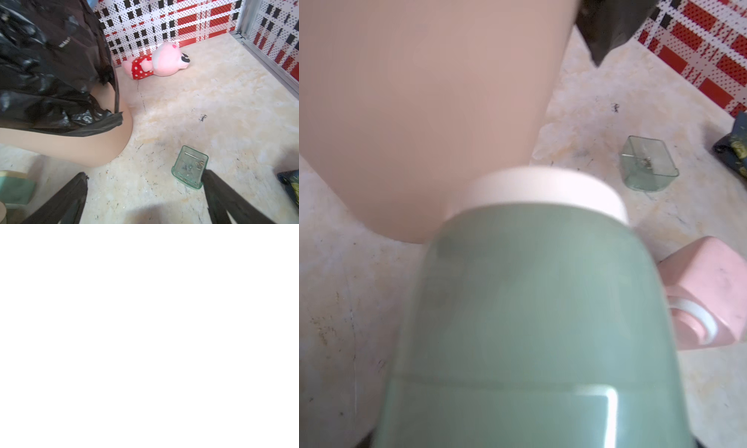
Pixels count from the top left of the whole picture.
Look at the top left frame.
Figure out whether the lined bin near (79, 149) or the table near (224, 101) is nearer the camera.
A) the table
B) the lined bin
B

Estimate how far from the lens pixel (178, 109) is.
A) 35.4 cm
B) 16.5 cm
A

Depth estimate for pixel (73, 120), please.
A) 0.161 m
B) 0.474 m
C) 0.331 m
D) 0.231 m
A

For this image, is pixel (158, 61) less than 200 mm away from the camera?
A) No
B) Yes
A

